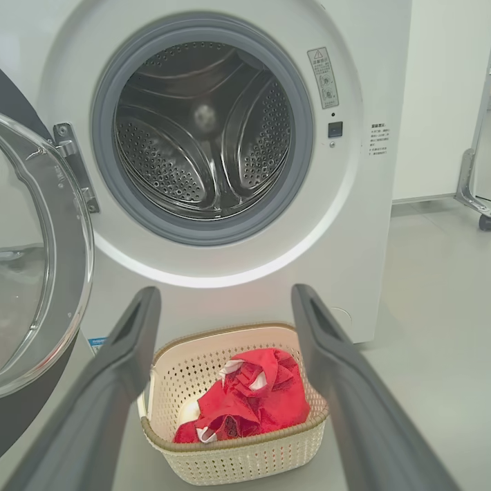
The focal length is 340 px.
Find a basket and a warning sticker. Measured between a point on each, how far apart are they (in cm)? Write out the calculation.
Basket: at (234, 460), depth ≈ 47.8 cm
Warning sticker: at (320, 61), depth ≈ 47.3 cm
Difference in the image plane ≈ 58.1 cm
Depth difference = 47.8 - 47.3 = 0.5 cm
Total distance = √(difference in the image plane² + depth difference²) = √(58.1² + 0.5²) = 58.1 cm
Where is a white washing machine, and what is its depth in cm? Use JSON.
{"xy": [243, 213], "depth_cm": 58.3}
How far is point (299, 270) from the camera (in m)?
0.629
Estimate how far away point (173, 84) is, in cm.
51.5
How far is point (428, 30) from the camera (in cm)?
95.1
